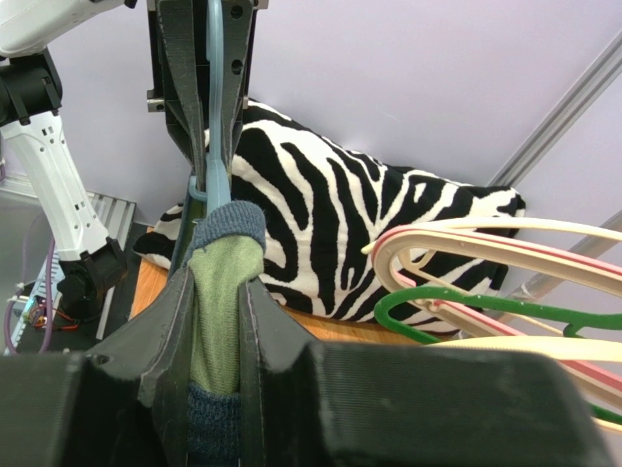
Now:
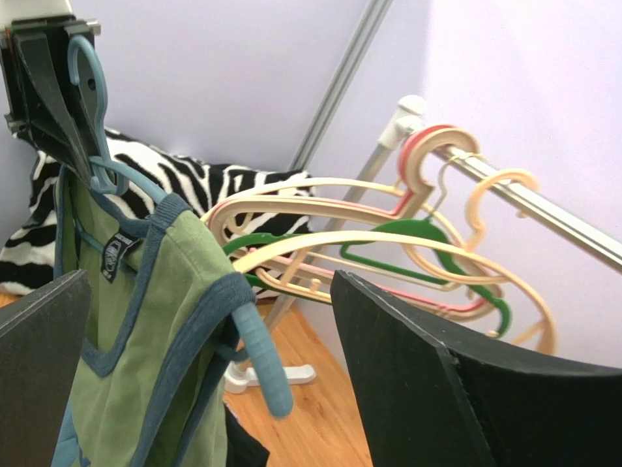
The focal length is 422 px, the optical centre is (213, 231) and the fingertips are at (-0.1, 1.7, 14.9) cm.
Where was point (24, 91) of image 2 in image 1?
[162, 65]
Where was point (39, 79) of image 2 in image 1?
[174, 52]
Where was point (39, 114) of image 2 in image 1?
[171, 94]
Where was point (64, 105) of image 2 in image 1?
[196, 87]
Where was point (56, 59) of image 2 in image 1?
[198, 29]
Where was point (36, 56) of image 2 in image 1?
[175, 22]
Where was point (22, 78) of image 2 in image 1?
[161, 48]
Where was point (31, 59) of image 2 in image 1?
[170, 25]
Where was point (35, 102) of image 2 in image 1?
[169, 80]
